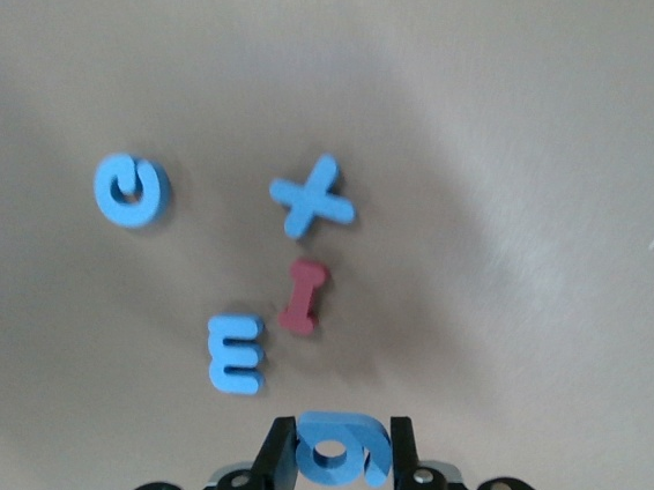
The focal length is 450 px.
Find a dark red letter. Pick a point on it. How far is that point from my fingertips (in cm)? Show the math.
Where the fingertips would meet: at (342, 439), depth ~ 16.4 cm
Dark red letter: at (303, 294), depth ~ 19.8 cm
Ahead = object depth - fingertip depth = 19.8 - 16.4 = 3.4 cm
Right of the fingertips ~ -2.0 cm
Down from the fingertips ~ -5.2 cm
Distance = sqrt(ahead**2 + right**2 + down**2) = sqrt(3.4**2 + (-2.0)**2 + (-5.2)**2) = 6.5 cm
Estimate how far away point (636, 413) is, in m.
0.198
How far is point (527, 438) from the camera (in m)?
0.206
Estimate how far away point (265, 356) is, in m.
0.213
